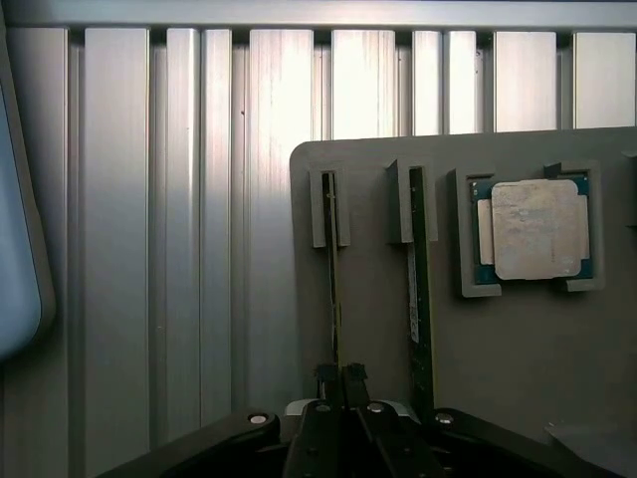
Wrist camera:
What distance separates the processor at (x=535, y=230) from the camera in millimetres? Digits only. 169
Camera distance of the ram at (x=332, y=279) in millimetres? Digits only. 171
From the viewpoint of this shot, is the grey holder at (x=370, y=298) under 300 mm away? Answer yes or no. Yes
Camera distance of the spot at pixel (x=535, y=443) in millimetres? Digits only. 87
Tell me the distance from the viewpoint to the spot at pixel (x=242, y=17). In millimetres, please. Digits only. 191
Distance of the spot at pixel (x=104, y=112) from camera < 95 mm? Answer yes or no. No
From where this photo was taken, how far away is the spot at pixel (x=218, y=430) in millimetres? Digits only. 93
